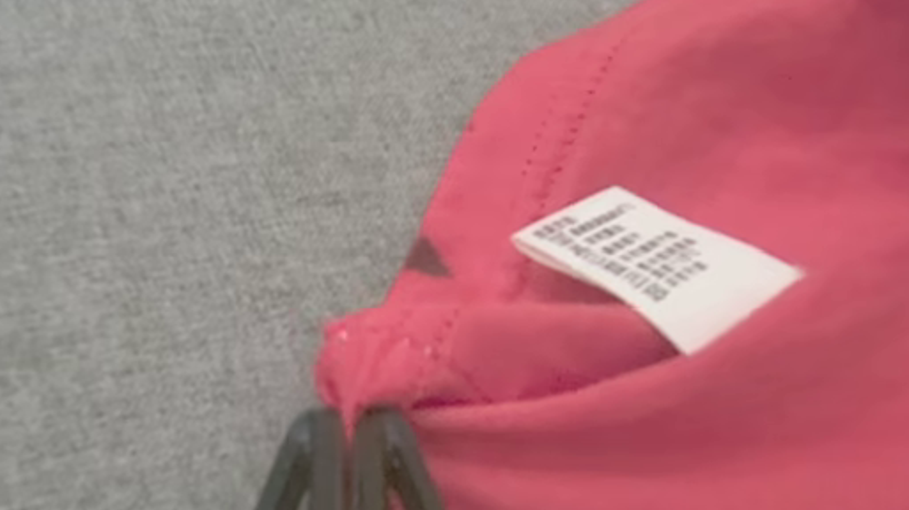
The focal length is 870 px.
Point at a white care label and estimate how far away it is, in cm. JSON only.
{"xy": [656, 264], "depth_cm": 12.4}
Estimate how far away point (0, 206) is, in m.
0.114
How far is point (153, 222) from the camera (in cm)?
11.9
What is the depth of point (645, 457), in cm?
11.4
